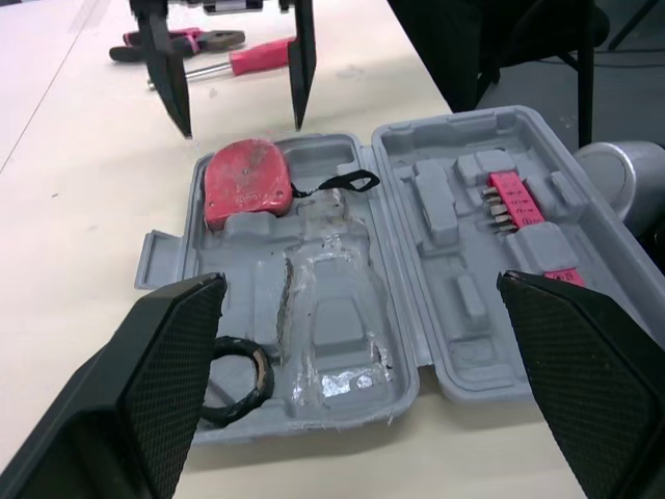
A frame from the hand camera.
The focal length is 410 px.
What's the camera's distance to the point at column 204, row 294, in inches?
Depth: 3.5 in.
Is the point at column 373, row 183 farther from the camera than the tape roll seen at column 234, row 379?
Yep.
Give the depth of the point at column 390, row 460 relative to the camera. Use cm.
I'd estimate 17.7 cm.
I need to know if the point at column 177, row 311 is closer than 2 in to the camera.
Nope.
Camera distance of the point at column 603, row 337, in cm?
It's roughly 6.6 cm from the lens.
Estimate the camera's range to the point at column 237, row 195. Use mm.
Looks like 267 mm.
